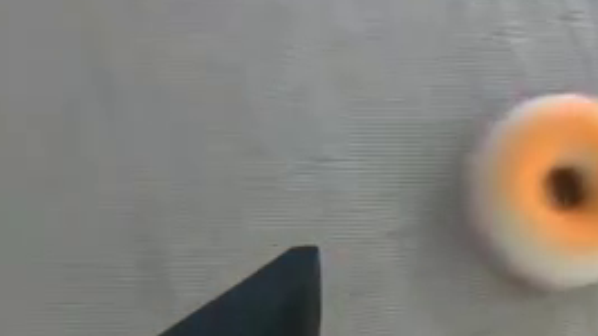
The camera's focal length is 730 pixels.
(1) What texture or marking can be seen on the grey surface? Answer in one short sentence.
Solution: It has fine, closely spaced lines running across it.
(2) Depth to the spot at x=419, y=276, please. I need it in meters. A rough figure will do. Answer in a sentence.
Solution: From the viewpoint of this photo, the spot at x=419, y=276 is 0.19 m away.
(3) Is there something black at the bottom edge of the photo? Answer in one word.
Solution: Yes
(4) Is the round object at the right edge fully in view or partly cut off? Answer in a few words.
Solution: partly cut off
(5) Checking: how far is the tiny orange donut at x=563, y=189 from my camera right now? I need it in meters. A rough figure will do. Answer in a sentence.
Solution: The range from the camera to the tiny orange donut at x=563, y=189 is 0.18 m.
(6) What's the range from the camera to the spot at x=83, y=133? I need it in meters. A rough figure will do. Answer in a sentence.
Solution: From the lens, the spot at x=83, y=133 is about 0.19 m away.
